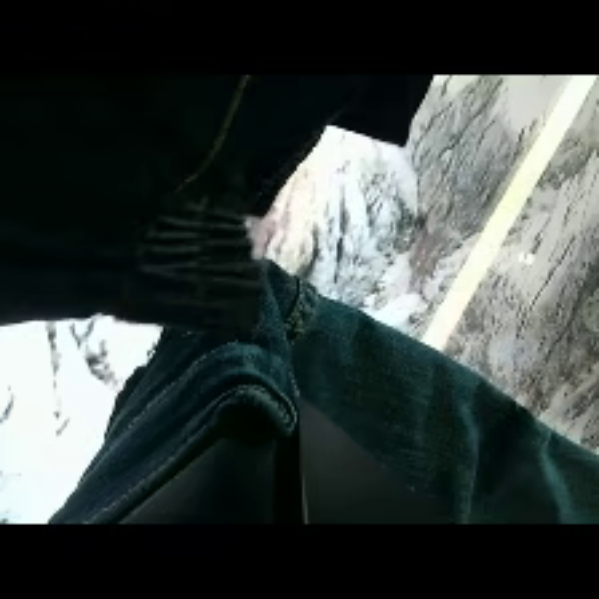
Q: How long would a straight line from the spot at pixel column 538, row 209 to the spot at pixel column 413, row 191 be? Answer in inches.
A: 4.3 in
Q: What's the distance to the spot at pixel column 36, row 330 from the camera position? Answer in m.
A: 0.250 m
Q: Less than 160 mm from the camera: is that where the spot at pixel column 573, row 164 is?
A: No
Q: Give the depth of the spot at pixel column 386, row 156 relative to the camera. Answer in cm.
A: 32.2 cm
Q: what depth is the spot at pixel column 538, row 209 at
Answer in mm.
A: 397 mm
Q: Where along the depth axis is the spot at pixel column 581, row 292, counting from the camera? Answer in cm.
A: 44.1 cm
